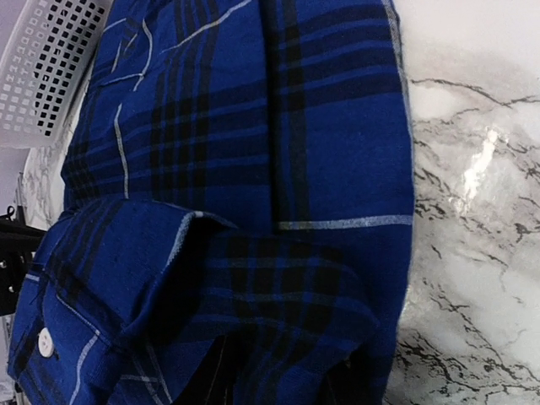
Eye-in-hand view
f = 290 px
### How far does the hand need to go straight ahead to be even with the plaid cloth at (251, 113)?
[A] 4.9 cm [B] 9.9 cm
[A]

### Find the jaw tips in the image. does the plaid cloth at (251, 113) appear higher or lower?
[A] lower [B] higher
[B]

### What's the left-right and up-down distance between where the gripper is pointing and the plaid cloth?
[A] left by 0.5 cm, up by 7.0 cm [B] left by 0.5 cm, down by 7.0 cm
[A]

